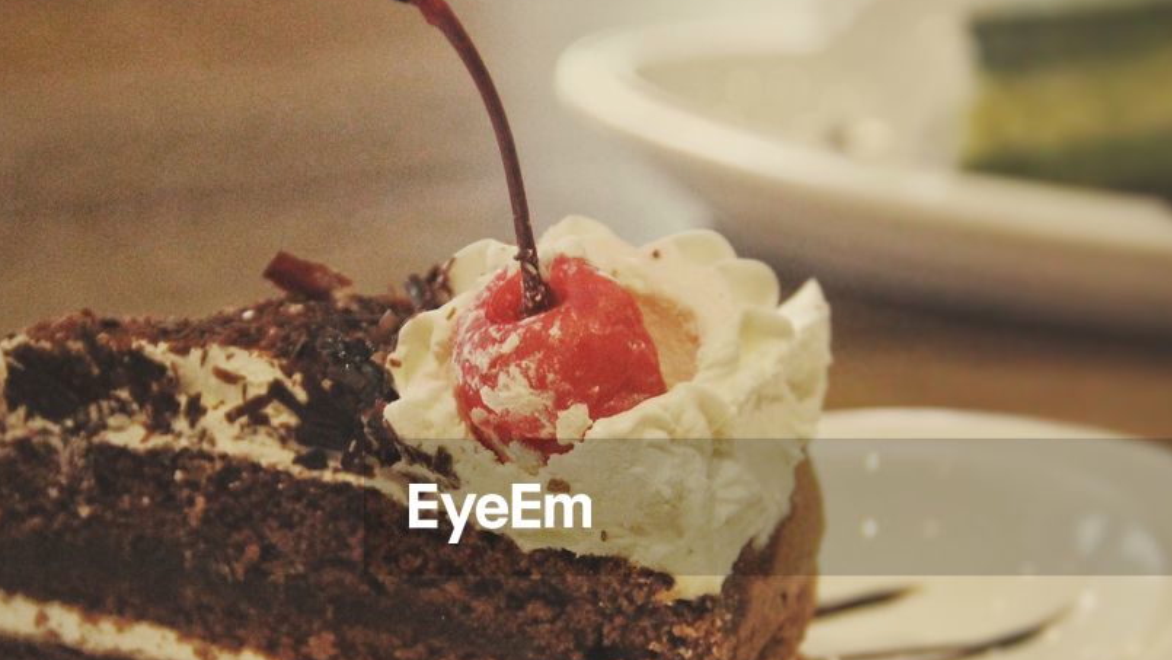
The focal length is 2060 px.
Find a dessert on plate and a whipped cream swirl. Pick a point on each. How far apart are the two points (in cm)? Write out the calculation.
Dessert on plate: at (371, 622), depth ≈ 25.5 cm
Whipped cream swirl: at (668, 437), depth ≈ 22.4 cm
Gap in the image plane ≈ 4.2 cm
Depth gap = 25.5 - 22.4 = 3.1 cm
Total distance = sqrt(gap in the image plane^2 + depth gap^2) = sqrt(4.2^2 + 3.1^2) = 5.2 cm
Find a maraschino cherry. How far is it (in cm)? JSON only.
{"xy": [536, 311], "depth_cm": 22.1}
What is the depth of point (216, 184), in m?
0.224
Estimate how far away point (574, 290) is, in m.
0.221
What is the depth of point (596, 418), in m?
0.222
